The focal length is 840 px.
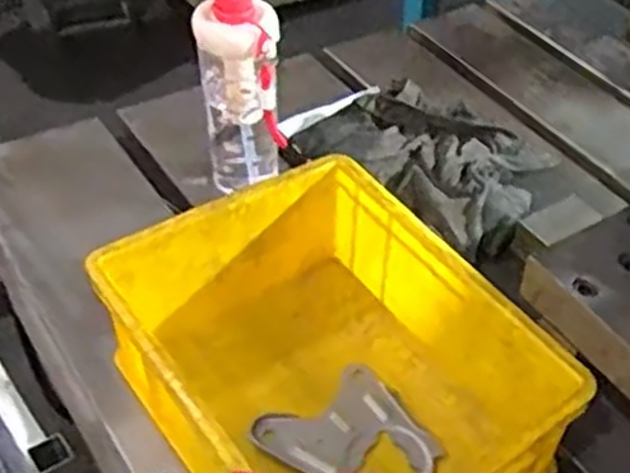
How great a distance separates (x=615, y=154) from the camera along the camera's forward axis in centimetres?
105.5

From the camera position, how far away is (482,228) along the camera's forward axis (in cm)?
89.7

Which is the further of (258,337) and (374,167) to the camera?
(374,167)

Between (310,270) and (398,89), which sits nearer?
(310,270)

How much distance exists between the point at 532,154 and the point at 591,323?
46.9cm

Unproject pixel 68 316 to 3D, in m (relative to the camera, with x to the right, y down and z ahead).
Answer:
(-0.279, 0.092, 0.989)

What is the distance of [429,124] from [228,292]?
1.177 feet

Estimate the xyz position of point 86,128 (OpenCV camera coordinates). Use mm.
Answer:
(-321, -153, 1229)

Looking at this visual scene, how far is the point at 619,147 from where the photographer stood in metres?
1.068

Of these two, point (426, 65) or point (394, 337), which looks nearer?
point (394, 337)

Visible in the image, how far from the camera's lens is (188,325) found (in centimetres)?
84.3

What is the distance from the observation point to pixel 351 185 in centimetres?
80.6

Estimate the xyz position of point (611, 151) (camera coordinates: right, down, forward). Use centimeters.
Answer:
(38.5, -11.1, 106.3)

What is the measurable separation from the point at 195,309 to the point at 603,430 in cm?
40.2

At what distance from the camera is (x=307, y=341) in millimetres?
837

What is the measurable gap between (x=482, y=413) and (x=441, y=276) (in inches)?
5.02

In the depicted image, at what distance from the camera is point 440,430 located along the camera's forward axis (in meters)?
0.746

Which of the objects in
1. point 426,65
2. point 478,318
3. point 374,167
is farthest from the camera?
point 426,65

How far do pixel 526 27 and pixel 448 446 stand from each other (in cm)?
80.7

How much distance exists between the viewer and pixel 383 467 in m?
0.716

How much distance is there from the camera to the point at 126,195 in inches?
45.26

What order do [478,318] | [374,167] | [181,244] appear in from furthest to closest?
[374,167]
[181,244]
[478,318]

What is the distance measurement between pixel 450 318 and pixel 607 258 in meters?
0.155
